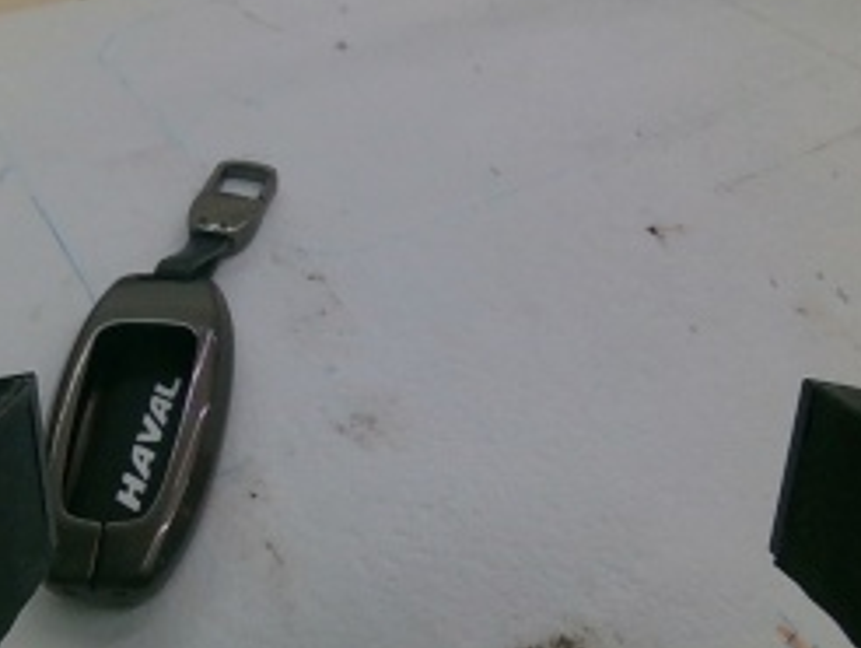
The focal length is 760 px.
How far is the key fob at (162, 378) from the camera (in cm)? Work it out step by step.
Real size ≈ 3.9 cm
Endpoints: (70, 359), (227, 392)
Apparent size = sqrt((227 - 70)^2 + (392 - 359)^2) = 160 px
Distance = focal length * real size / apparent size = 760 * 3.9 / 160 = 18.5 cm
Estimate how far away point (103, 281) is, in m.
0.221
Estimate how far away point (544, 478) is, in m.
0.180
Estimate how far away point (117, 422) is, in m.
0.176
